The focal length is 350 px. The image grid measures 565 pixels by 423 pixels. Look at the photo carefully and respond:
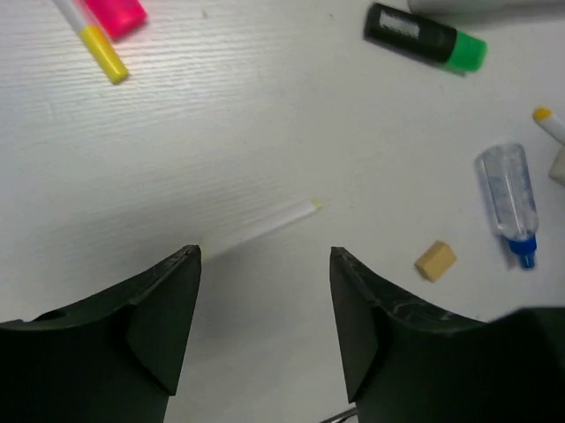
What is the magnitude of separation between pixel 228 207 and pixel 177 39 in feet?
0.38

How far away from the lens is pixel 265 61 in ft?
0.79

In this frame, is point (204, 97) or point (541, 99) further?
point (541, 99)

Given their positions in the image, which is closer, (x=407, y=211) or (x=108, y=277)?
(x=108, y=277)

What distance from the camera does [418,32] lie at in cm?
25.7

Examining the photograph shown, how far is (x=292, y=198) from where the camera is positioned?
0.27 meters

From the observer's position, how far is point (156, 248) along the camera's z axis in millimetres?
244

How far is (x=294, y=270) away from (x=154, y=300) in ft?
0.63

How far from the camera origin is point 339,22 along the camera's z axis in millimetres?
251

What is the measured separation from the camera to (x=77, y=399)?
0.07 metres

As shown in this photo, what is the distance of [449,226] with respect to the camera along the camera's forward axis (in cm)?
32.2

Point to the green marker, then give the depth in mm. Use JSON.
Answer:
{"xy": [424, 39], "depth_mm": 260}

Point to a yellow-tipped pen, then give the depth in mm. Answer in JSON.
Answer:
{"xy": [93, 39], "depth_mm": 200}

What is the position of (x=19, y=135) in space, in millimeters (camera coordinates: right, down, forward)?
(-154, -48, 206)

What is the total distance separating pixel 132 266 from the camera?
24.1 cm

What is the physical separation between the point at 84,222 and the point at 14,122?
7.1 centimetres

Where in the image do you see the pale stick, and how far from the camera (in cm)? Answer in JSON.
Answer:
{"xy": [265, 225], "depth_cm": 26.3}

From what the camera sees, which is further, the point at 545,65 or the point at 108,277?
the point at 545,65

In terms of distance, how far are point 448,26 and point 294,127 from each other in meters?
0.14

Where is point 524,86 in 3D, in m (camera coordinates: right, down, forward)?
(0.230, -0.119, 0.317)
